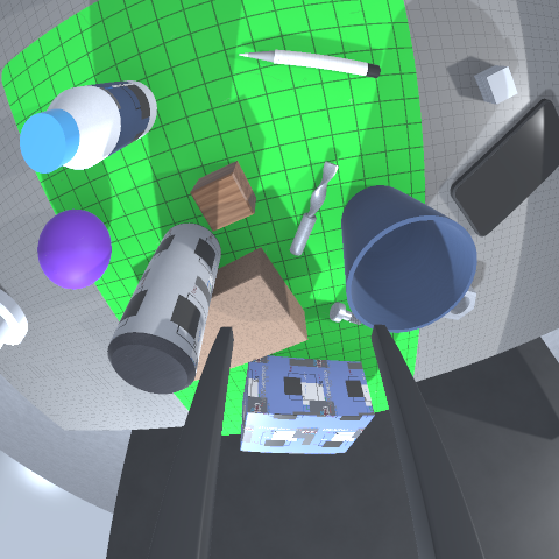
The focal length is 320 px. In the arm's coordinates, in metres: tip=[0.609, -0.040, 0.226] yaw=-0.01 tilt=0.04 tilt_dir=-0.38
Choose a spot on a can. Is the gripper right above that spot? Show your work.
Can: at (168, 313)
Spot straight below the gripper: (289, 219)
Offset right in the picture ≈ -0.072 m
Offset up in the picture ≈ -0.002 m
Picture right, in the arm's axes = (cos(yaw), sin(yaw)) = (cos(-0.01), sin(-0.01)) = (1.000, -0.010)
Picture up, in the arm's axes = (-sin(yaw), cos(yaw)) = (0.010, 1.000)
Move = offset right × picture right + offset up × picture up = -0.072 × (1.000, -0.010) + (-0.002) × (0.010, 1.000) = (-0.072, -0.001) m
New position = tip + move = (0.609, -0.040) + (-0.072, -0.001) = (0.537, -0.041) m
Length of the move = √((-0.072)² + (-0.001)²) = 0.072 m
Lined up (within 0.02 m)? 0.072 ≥ 0.02, so no
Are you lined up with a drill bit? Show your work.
Drill bit: at (313, 206)
Spot straight below the gripper: (289, 219)
Offset right in the picture ≈ 0.019 m
Offset up in the picture ≈ 0.014 m
Picture right, in the arm's axes = (cos(yaw), sin(yaw)) = (cos(-0.01), sin(-0.01)) = (1.000, -0.010)
Picture up, in the arm's axes = (-sin(yaw), cos(yaw)) = (0.010, 1.000)
Move = offset right × picture right + offset up × picture up = 0.019 × (1.000, -0.010) + 0.014 × (0.010, 1.000) = (0.019, 0.014) m
New position = tip + move = (0.609, -0.040) + (0.019, 0.014) = (0.628, -0.026) m
Length of the move = √(0.019² + 0.014²) = 0.024 m
Lined up (within 0.02 m)? 0.024 ≥ 0.02, so no
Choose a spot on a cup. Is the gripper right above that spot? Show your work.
Cup: at (403, 260)
Spot straight below the gripper: (289, 219)
Offset right in the picture ≈ 0.096 m
Offset up in the picture ≈ -0.026 m
Picture right, in the arm's axes = (cos(yaw), sin(yaw)) = (cos(-0.01), sin(-0.01)) = (1.000, -0.010)
Picture up, in the arm's axes = (-sin(yaw), cos(yaw)) = (0.010, 1.000)
Move = offset right × picture right + offset up × picture up = 0.096 × (1.000, -0.010) + (-0.026) × (0.010, 1.000) = (0.096, -0.027) m
New position = tip + move = (0.609, -0.040) + (0.096, -0.027) = (0.705, -0.067) m
Length of the move = √(0.096² + (-0.027)²) = 0.100 m
Lined up (within 0.02 m)? 0.100 ≥ 0.02, so no
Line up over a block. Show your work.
Block: at (224, 196)
Spot straight below the gripper: (289, 219)
Offset right in the picture ≈ -0.046 m
Offset up in the picture ≈ 0.035 m
Picture right, in the arm's axes = (cos(yaw), sin(yaw)) = (cos(-0.01), sin(-0.01)) = (1.000, -0.010)
Picture up, in the arm's axes = (-sin(yaw), cos(yaw)) = (0.010, 1.000)
Move = offset right × picture right + offset up × picture up = -0.046 × (1.000, -0.010) + 0.035 × (0.010, 1.000) = (-0.046, 0.035) m
New position = tip + move = (0.609, -0.040) + (-0.046, 0.035) = (0.563, -0.005) m
Length of the move = √((-0.046)² + 0.035²) = 0.058 m
Already lined up (within 0.02 m)? 0.058 ≥ 0.02, so no
